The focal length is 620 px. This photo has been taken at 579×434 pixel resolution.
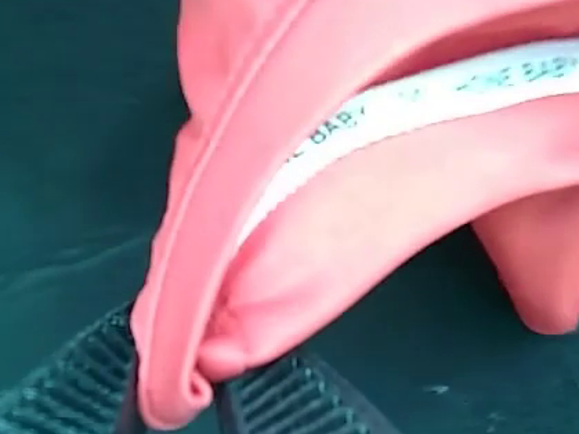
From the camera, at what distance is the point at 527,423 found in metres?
0.239

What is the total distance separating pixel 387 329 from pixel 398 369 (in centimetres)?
1.6

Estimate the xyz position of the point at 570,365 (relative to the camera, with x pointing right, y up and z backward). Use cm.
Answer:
(10.3, -5.5, -23.7)

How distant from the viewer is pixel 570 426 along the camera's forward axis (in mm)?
239

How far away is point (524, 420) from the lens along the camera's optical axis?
23.9 centimetres

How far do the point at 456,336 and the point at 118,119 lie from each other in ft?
0.505

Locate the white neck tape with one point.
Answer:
(462, 86)

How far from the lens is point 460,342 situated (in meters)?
0.239

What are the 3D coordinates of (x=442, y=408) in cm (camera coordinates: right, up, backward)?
(5.8, -7.3, -24.1)

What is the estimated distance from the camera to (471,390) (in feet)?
0.787

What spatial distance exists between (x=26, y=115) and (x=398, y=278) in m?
0.159

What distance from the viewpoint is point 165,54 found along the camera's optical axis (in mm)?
238

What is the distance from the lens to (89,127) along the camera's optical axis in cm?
24.2

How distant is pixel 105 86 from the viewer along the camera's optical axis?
0.788 feet

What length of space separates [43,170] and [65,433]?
0.576 feet
